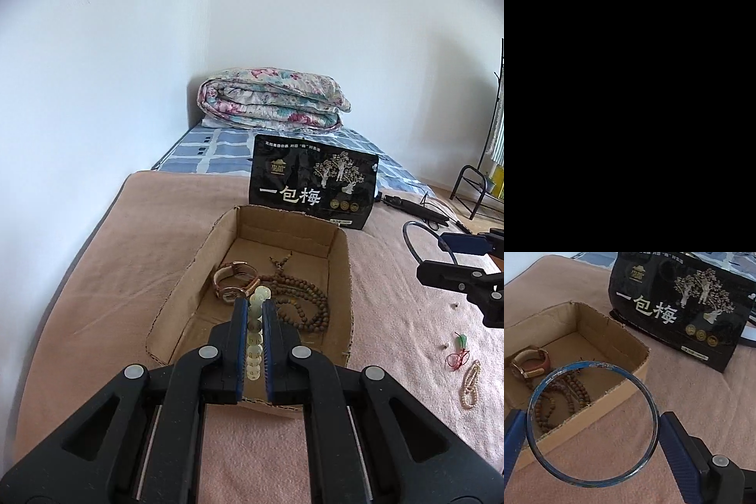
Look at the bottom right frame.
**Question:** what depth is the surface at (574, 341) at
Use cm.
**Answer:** 36.7 centimeters

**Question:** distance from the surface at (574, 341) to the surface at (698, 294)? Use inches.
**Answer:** 8.2 inches

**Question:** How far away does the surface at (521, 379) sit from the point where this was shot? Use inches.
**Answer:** 12.0 inches

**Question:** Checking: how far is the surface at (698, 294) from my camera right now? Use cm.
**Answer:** 31.8 centimeters

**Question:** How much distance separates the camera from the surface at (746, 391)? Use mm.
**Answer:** 339 millimeters

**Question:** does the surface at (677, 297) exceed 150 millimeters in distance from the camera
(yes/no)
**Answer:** Yes

